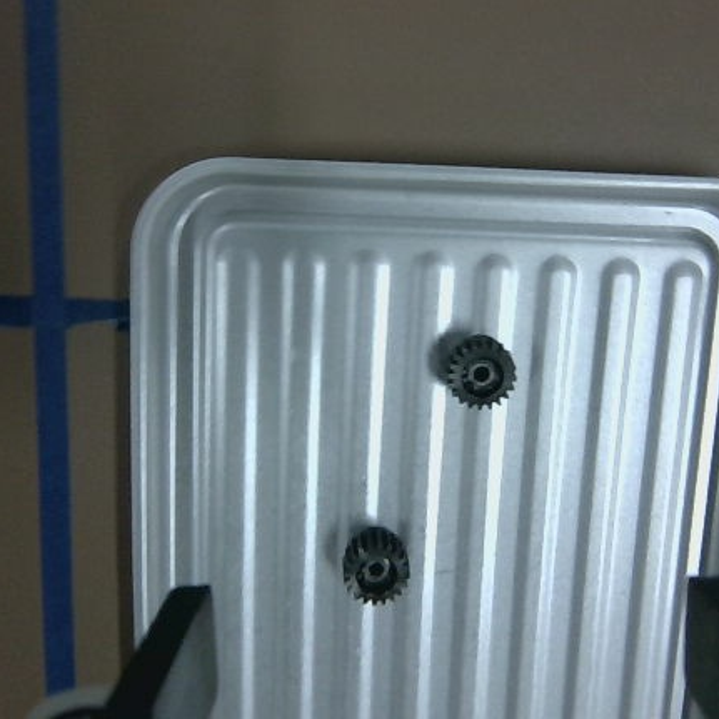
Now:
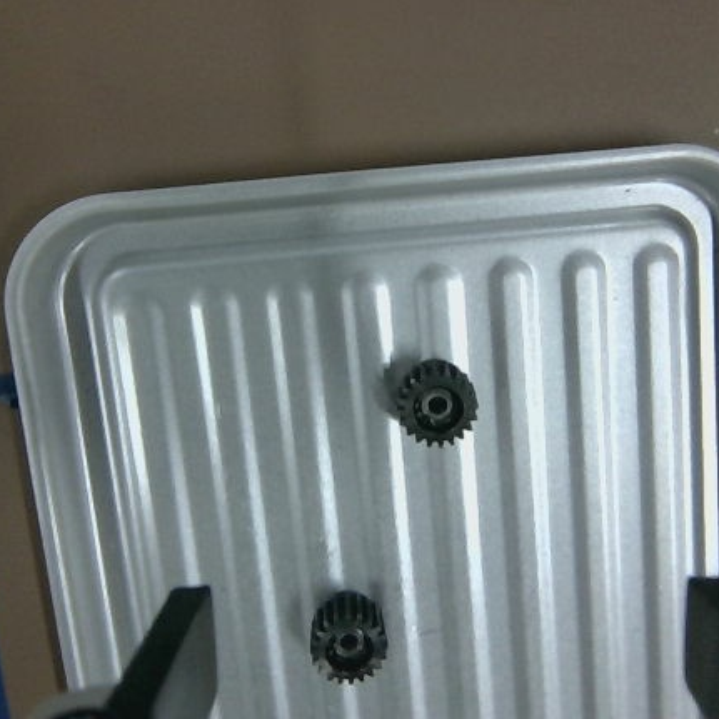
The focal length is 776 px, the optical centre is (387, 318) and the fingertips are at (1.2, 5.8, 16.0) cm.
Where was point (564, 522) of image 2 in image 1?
[573, 491]
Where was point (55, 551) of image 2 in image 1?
[140, 458]
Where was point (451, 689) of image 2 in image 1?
[455, 625]
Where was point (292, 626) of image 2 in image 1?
[327, 551]
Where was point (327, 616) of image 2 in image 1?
[362, 544]
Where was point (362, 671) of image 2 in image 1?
[385, 595]
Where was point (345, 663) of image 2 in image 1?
[371, 586]
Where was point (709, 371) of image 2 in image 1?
[716, 376]
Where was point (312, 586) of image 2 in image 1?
[350, 519]
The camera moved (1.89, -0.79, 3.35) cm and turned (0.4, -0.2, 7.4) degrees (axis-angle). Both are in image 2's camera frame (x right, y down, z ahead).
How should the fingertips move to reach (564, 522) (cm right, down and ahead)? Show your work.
Same point in image 1: (573, 491)
Lens distortion: small
With the camera's turn undone = (573, 491) rotated by (-0.4, 0.2, -7.4) degrees = (597, 471)
Shift in y = 471 − 522 = -51 px
Pixels from centre = 471 − 318 = 153 px
Depth = (focal length × move down − pixels from centre × move ahead) ÷ shift = (776 × (-0.79) − 153 × 3.35) ÷ (-51) = (-613.04 − 512.55) ÷ (-51) = -1125.59 ÷ (-51) = 22.1 cm
Right of the camera = (x − centre x) × depth ÷ focal length = (564 − 387) × 22.1 ÷ 776 = 5.0 cm
Down from the camera = (y − centre y) × depth ÷ focal length = (522 − 318) × 22.1 ÷ 776 = 5.8 cm
From the fingertips = (right, down, depth) − fingertips = (5.0, 5.8, 22.1) − (1.2, 5.8, 16.0) = (3.8, 0.0, 6.1) cm
Would closing now pinch that exact spot? no
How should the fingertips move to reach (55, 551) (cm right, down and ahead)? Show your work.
Same point in image 1: (140, 458)
Lens distortion: small
With the camera's turn undone = (140, 458) rotated by (-0.4, 0.2, -7.4) degrees = (163, 494)
Shift in x = 163 − 55 = 108 px
Pixels from centre = 163 − 387 = -224 px
Depth = (focal length × move right − pixels from centre × move ahead) ÷ shift = (776 × 1.89 − (-224) × 3.35) ÷ 108 = (1466.64 − (-750.4)) ÷ 108 = 2217.04 ÷ 108 = 20.5 cm
Right of the camera = (x − centre x) × depth ÷ focal length = (55 − 387) × 20.5 ÷ 776 = -8.8 cm
Down from the camera = (y − centre y) × depth ÷ focal length = (551 − 318) × 20.5 ÷ 776 = 6.2 cm
From the fingertips = (right, down, depth) − fingertips = (-8.8, 6.2, 20.5) − (1.2, 5.8, 16.0) = (-10.0, 0.4, 4.5) cm
Would closing now pinch that exact spot? no
